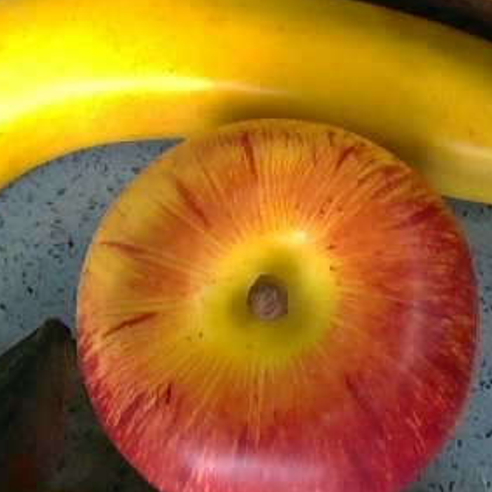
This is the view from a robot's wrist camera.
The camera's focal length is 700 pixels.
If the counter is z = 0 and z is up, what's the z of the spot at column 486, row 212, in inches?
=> 0.0
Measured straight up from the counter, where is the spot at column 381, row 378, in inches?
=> 2.6
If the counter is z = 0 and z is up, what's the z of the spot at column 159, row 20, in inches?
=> 1.5
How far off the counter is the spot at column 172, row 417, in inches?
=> 2.6
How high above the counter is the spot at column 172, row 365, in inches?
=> 2.6
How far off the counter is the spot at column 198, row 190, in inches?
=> 2.7
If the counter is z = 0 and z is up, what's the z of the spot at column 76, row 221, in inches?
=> 0.0
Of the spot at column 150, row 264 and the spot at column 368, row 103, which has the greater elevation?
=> spot at column 150, row 264
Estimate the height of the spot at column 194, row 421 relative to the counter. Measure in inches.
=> 2.6
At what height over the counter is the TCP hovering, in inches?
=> 2.9
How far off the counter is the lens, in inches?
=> 6.9
